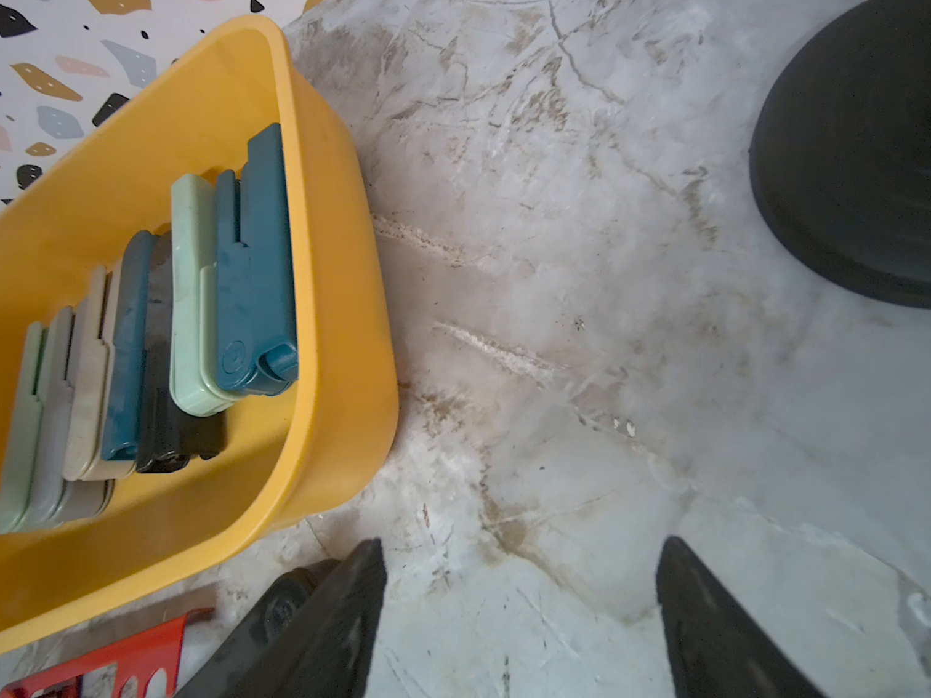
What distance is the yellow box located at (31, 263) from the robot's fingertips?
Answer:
417 millimetres
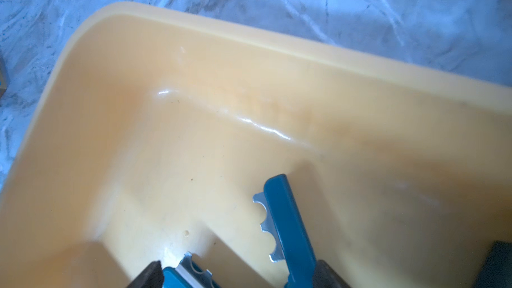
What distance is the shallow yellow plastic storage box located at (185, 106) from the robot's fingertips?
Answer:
133 millimetres
